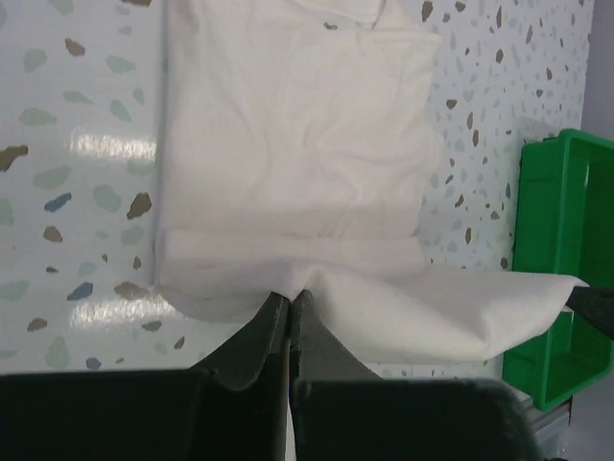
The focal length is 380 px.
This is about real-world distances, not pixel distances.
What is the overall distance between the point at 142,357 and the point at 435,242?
1.043 ft

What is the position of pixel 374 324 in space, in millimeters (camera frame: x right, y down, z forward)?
(27, 40, 166)

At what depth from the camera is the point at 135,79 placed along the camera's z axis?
242mm

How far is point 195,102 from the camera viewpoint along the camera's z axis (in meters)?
0.262

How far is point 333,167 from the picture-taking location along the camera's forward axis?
0.332 metres

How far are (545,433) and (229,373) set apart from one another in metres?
0.764

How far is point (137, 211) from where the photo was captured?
0.823ft

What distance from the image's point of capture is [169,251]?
25.1 cm

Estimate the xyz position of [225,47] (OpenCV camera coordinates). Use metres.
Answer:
(-0.064, -0.137, 0.273)

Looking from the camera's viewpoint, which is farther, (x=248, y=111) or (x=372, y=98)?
(x=372, y=98)

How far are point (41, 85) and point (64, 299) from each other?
0.128 m

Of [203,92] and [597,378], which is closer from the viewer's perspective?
[203,92]

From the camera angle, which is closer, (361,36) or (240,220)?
(240,220)

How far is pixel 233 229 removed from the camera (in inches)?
11.29

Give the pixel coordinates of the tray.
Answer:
[561, 260]

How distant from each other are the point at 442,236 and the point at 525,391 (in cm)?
26.5

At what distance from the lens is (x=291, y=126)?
12.10 inches

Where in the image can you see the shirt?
[403,298]

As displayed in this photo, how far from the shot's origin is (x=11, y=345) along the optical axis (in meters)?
0.220
